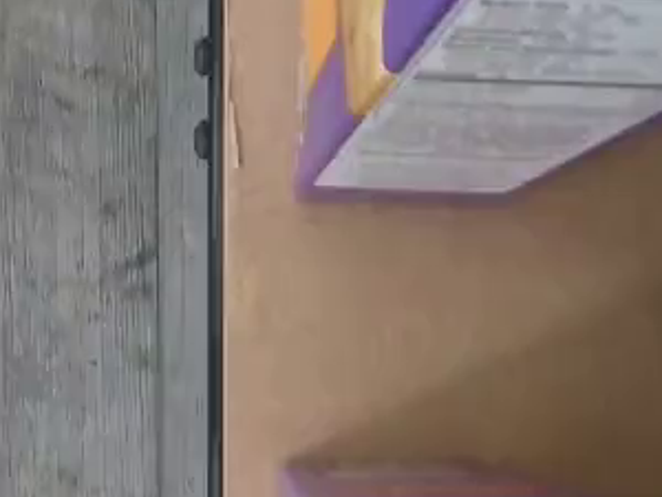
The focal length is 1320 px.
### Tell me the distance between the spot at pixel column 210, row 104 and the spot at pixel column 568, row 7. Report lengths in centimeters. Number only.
18.1

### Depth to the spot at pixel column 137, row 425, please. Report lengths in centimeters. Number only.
36.3

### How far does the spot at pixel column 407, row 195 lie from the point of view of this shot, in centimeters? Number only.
29.6

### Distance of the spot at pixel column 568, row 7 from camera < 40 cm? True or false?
True

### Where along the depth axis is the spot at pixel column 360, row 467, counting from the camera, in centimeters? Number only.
28.4

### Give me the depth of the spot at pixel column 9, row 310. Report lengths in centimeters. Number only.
36.1

